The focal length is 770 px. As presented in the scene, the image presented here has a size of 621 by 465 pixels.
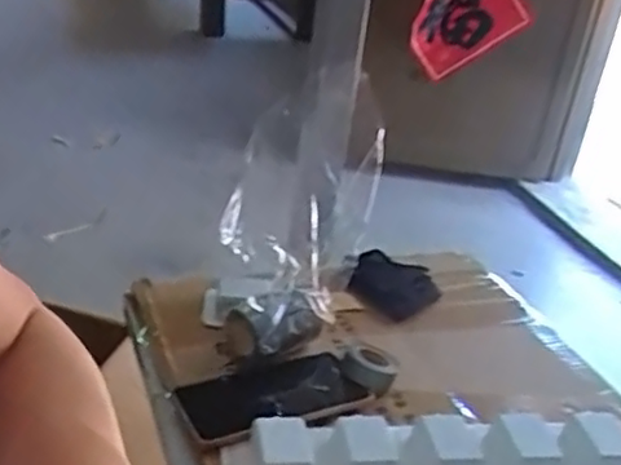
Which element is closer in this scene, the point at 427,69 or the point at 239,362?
the point at 239,362

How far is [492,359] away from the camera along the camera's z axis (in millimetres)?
779

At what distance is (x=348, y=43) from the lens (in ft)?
2.585

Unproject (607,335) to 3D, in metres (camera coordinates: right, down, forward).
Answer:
(0.746, 0.259, 1.953)

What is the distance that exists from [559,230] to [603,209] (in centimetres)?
14.6

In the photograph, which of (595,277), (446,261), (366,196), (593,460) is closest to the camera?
(593,460)

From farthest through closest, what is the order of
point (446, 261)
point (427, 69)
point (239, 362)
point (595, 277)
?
point (427, 69), point (595, 277), point (446, 261), point (239, 362)

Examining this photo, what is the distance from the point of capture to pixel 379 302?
81.6 cm

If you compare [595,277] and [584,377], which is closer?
[584,377]

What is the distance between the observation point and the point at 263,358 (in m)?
0.689

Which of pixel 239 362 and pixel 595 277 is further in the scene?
pixel 595 277

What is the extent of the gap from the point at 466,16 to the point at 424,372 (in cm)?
181.6

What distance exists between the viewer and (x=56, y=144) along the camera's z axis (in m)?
2.694

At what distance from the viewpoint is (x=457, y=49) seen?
2.301 metres

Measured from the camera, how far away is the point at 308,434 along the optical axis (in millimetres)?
626

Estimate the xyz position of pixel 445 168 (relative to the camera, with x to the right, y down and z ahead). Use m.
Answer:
(0.484, -0.229, 2.761)

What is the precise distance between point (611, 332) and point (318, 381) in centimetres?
139.0

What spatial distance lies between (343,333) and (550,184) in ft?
6.515

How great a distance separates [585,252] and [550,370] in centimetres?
153.5

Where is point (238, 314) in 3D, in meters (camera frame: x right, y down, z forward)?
(-0.066, 0.075, 0.700)

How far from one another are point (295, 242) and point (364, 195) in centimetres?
10.6

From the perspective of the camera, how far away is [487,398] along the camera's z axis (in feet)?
2.336

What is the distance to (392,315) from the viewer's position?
808 millimetres
